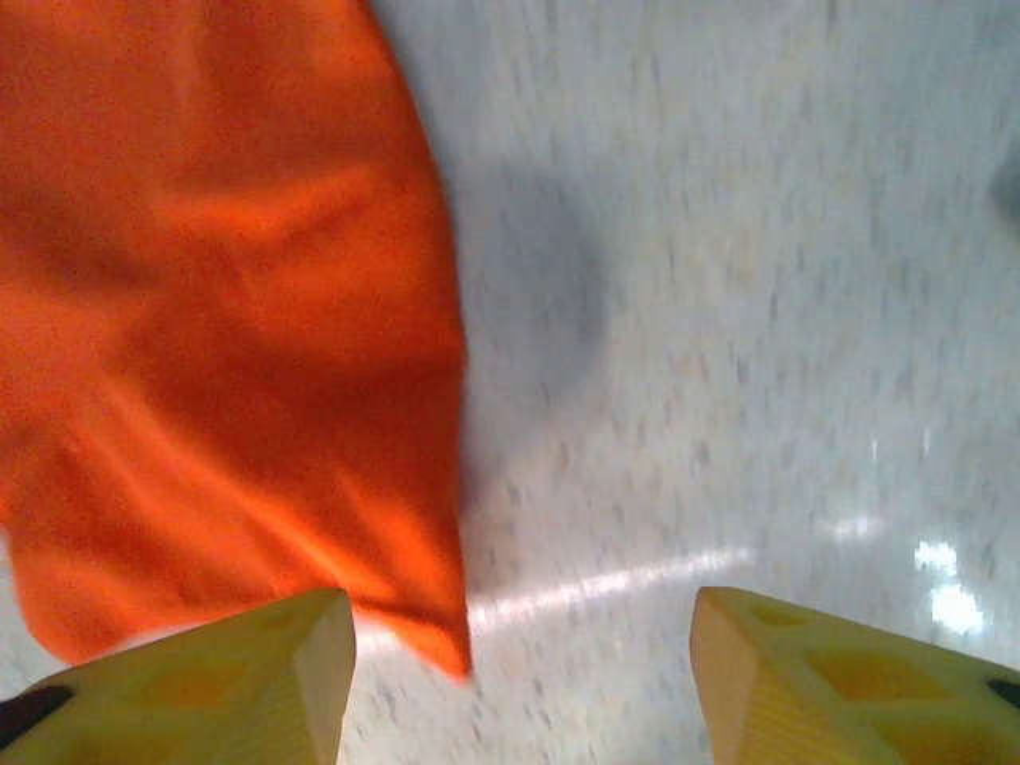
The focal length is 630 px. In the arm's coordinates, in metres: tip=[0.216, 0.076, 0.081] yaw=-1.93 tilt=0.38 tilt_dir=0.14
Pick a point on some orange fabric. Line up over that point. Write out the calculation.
Orange fabric: pixel (231, 338)
Spot straight below the gripper: (573, 484)
Gap right in the image ≈ -0.094 m
Gap up in the image ≈ 0.040 m
Image right, in the arm's axes = (cos(yaw), sin(yaw)) = (cos(-1.93), sin(-1.93)) = (-0.352, -0.936)
Image up, in the arm's axes = (-sin(yaw), cos(yaw)) = (0.936, -0.352)
Move = gap right × image right + gap up × image up = -0.094 × (-0.352, -0.936) + 0.040 × (0.936, -0.352) = (0.071, 0.074) m
Target = tip + move = (0.216, 0.076) + (0.071, 0.074) = (0.287, 0.150) m
Distance to move = √(0.071² + 0.074²) = 0.103 m
Already lined up (within 0.02 m)? 0.103 ≥ 0.02, so no
